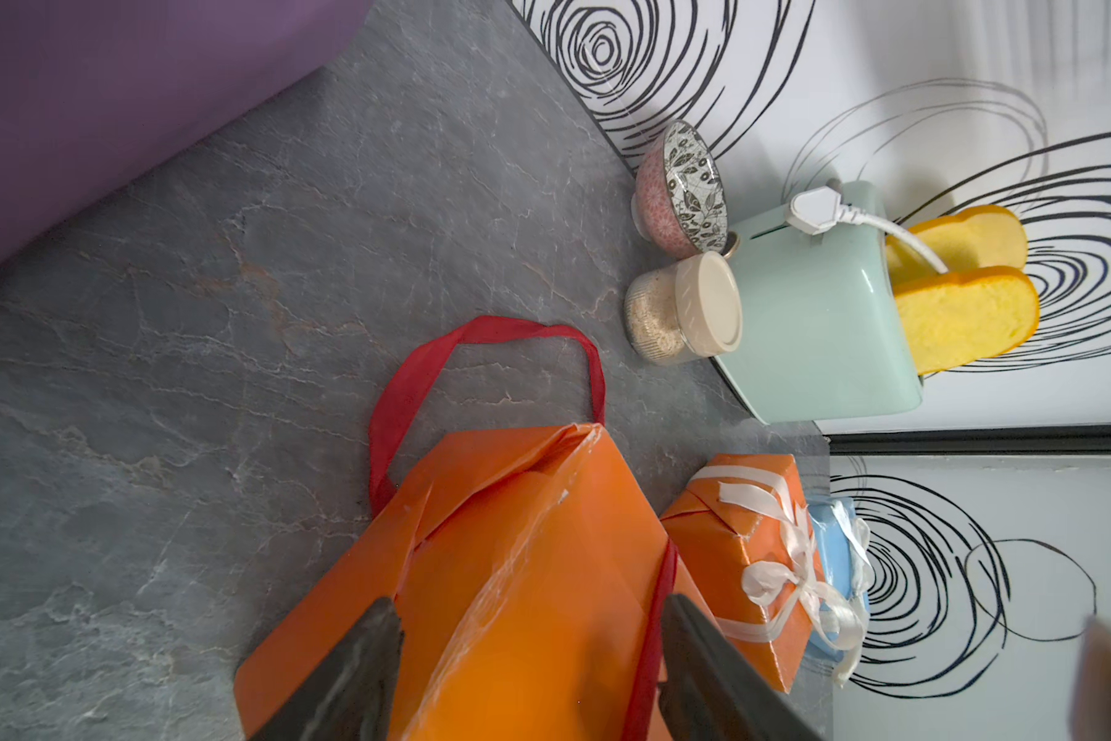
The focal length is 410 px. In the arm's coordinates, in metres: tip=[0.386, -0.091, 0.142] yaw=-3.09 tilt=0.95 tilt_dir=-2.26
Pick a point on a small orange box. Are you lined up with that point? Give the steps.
Small orange box: at (724, 536)
Spot straight below the gripper: (387, 553)
Error right in the image ~ 0.263 m
Error up in the image ~ -0.026 m (measured in the arm's xy plane; from this camera angle, the point appears above the landing spot)
Image right, in the arm's axes = (cos(yaw), sin(yaw)) = (cos(-3.09), sin(-3.09)) = (-0.999, -0.052)
Image up, in the arm's axes = (-sin(yaw), cos(yaw)) = (0.052, -0.999)
Move = error right * image right + error up * image up = 0.263 * (-0.999, -0.052) + (-0.026) * (0.052, -0.999) = (-0.264, 0.012) m
Goal = tip + move = (0.386, -0.091) + (-0.264, 0.012) = (0.122, -0.079) m
Distance to move = sqrt((-0.264)**2 + 0.012**2) = 0.264 m
Lined up (within 0.02 m)? 0.264 >= 0.02, so no
